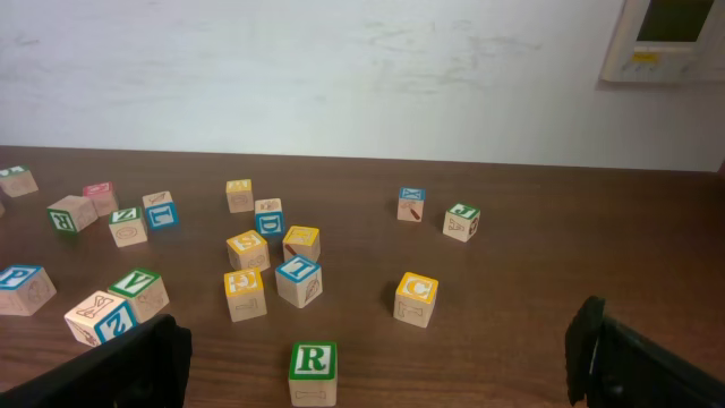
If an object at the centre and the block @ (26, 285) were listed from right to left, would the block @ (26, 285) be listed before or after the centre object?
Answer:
after
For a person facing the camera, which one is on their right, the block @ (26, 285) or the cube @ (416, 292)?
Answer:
the block
